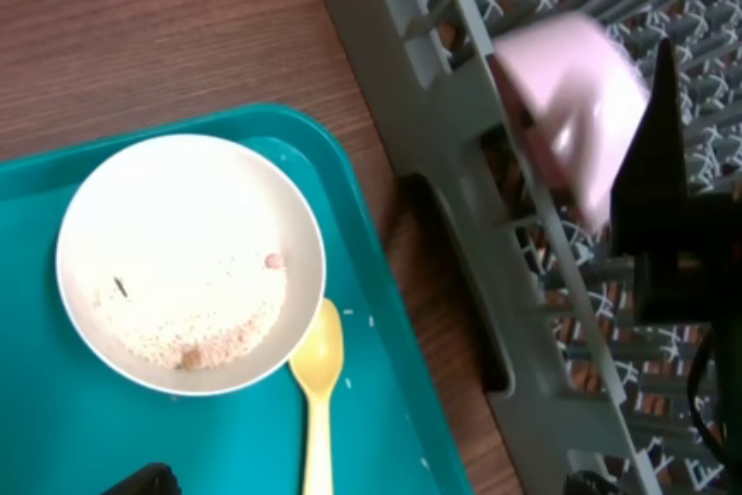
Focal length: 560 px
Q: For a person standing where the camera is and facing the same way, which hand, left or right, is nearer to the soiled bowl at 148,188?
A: left
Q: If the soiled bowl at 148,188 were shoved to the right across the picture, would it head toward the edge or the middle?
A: the middle
